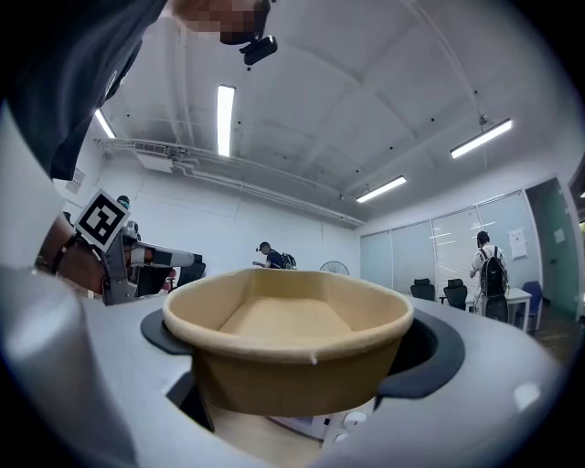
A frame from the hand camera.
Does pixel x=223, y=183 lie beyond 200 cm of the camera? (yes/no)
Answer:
yes
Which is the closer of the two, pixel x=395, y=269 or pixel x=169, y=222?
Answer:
pixel x=169, y=222
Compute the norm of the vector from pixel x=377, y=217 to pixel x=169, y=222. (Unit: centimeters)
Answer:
574 cm
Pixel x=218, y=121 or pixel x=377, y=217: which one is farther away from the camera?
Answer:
pixel x=377, y=217
